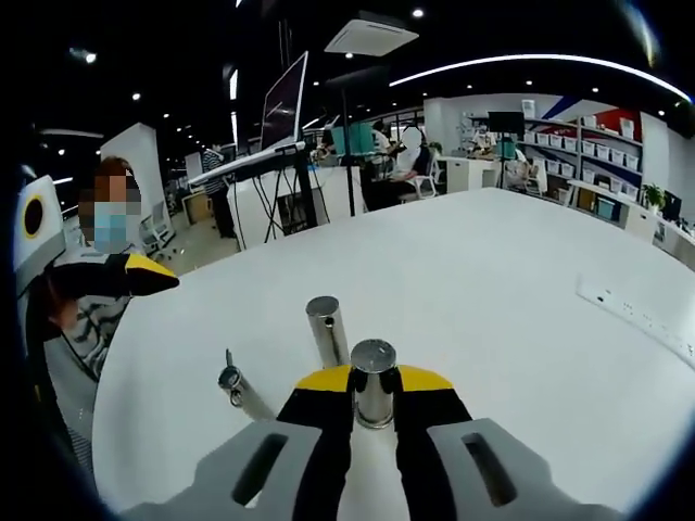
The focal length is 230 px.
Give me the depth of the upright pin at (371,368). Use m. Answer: About 0.094 m
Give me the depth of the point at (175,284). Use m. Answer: About 0.128 m
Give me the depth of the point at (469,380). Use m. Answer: About 0.137 m
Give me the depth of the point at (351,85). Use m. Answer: About 1.341 m
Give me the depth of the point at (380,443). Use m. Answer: About 0.106 m
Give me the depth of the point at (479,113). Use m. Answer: About 3.993 m
